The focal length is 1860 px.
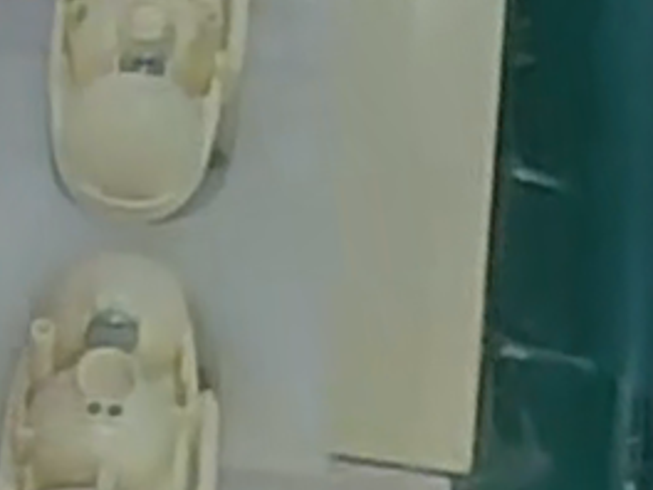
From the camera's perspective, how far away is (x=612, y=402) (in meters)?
0.264

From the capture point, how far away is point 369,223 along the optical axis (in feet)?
0.854

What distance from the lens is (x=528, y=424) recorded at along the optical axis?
10.15 inches

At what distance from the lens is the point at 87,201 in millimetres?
241

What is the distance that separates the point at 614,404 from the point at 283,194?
5.4 cm

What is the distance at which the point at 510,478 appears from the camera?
0.254 m

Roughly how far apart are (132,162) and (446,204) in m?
0.051

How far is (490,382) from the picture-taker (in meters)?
0.258

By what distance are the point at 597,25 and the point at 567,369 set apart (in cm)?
6.3

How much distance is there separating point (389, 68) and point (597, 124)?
35mm

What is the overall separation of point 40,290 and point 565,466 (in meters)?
0.075

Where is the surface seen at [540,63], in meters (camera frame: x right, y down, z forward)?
(0.032, -0.028, 0.290)

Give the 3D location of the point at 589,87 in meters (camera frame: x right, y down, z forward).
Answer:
(0.040, -0.024, 0.290)

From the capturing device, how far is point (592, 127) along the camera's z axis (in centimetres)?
28.6

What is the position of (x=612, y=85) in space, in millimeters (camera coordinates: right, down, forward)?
(43, -25, 292)

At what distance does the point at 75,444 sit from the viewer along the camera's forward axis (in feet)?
0.700

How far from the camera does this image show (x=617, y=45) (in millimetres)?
297
